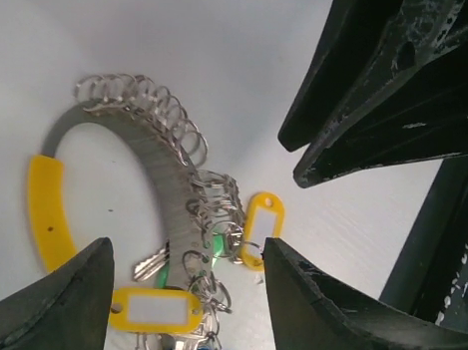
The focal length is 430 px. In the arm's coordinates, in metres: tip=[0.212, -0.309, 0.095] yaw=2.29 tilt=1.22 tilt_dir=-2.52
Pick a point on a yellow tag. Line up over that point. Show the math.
Yellow tag: at (163, 311)
Where the gripper would land: (146, 281)
Offset right in the image ≈ 0.007 m
Offset up in the image ≈ -0.017 m
Image right, in the arm's axes = (cos(yaw), sin(yaw)) = (cos(2.29), sin(2.29)) = (-0.659, 0.752)
Image up, in the arm's axes = (-sin(yaw), cos(yaw)) = (-0.752, -0.659)
Move = offset right × image right + offset up × image up = 0.007 × (-0.659, 0.752) + (-0.017) × (-0.752, -0.659) = (0.008, 0.016) m
New position = tip + move = (0.212, -0.309) + (0.008, 0.016) = (0.220, -0.293) m
Length of the move = √(0.008² + 0.016²) = 0.018 m
Lined up before moving (within 0.02 m)? 0.018 < 0.02, so yes
